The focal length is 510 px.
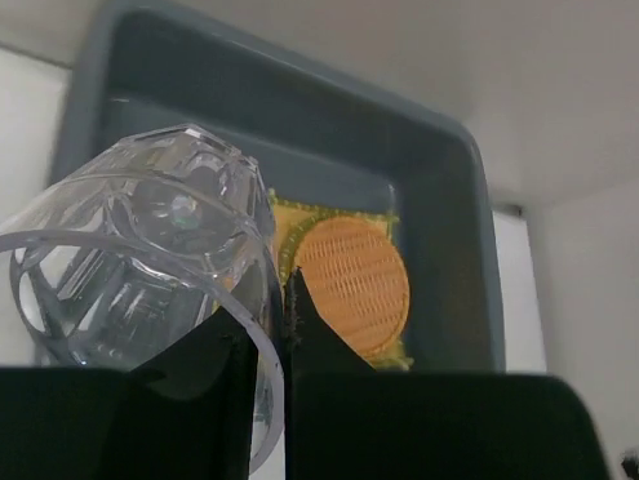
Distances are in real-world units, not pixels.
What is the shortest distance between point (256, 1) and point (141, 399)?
18.86 inches

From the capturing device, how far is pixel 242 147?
63.9 centimetres

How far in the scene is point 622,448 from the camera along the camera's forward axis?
81.8 centimetres

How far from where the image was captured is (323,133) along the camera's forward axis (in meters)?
0.65

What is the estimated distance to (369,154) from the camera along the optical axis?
708 mm

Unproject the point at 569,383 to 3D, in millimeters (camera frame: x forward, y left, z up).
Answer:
(899, -431, -247)

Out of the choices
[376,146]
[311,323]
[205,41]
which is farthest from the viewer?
[376,146]

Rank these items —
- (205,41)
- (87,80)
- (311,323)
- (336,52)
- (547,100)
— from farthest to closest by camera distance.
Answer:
(547,100) > (336,52) > (205,41) > (87,80) > (311,323)

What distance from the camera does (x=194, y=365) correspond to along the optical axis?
79 mm

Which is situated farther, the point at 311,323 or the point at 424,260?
the point at 424,260

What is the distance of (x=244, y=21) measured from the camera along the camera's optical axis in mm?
483

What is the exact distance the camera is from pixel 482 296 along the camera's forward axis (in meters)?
0.64

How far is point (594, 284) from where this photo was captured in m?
0.89

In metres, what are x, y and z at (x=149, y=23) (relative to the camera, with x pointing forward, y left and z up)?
(0.453, 0.158, 0.201)

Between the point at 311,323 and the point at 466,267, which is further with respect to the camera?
the point at 466,267

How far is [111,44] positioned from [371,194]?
16.93 inches

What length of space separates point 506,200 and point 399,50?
50.0 centimetres

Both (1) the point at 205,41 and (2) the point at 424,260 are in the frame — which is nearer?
(1) the point at 205,41

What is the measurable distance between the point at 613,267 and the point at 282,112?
63.3 centimetres

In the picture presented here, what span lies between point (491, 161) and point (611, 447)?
491 mm

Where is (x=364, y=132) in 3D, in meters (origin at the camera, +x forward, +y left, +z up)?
(0.657, -0.058, 0.140)

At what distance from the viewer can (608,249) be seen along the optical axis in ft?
2.91

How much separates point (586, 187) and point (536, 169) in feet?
0.44
